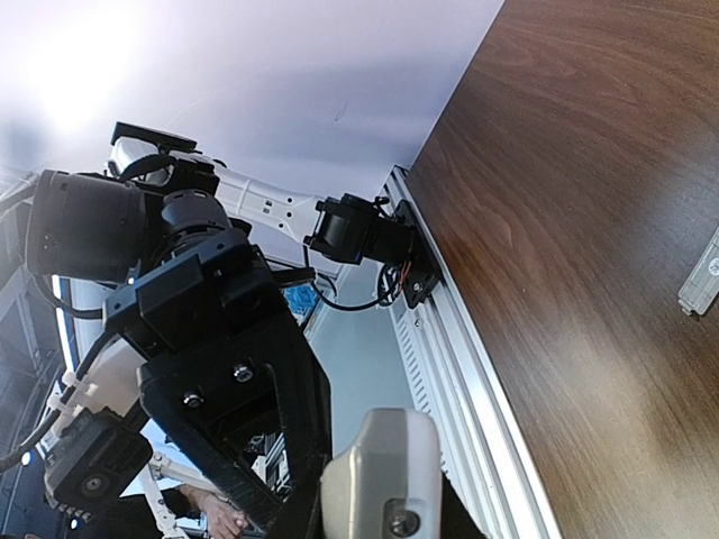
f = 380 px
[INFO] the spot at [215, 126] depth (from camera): 610 mm
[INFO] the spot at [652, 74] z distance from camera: 230 mm
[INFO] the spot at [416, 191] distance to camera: 597 mm
